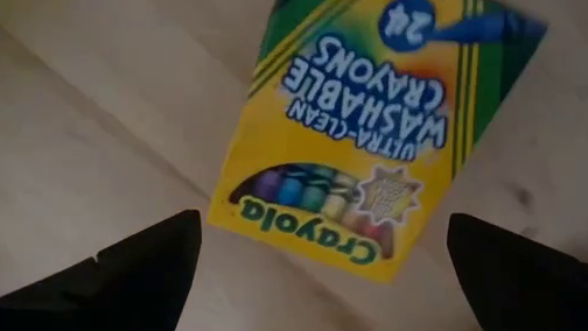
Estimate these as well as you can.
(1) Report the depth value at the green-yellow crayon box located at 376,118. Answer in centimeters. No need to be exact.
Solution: 11 centimeters
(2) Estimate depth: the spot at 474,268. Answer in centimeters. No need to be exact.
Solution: 9 centimeters
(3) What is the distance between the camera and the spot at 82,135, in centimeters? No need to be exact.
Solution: 15 centimeters
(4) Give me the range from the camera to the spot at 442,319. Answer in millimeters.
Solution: 168 millimeters
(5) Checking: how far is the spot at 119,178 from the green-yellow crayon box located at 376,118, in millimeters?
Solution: 108 millimeters
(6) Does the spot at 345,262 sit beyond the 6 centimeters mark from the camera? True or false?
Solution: true
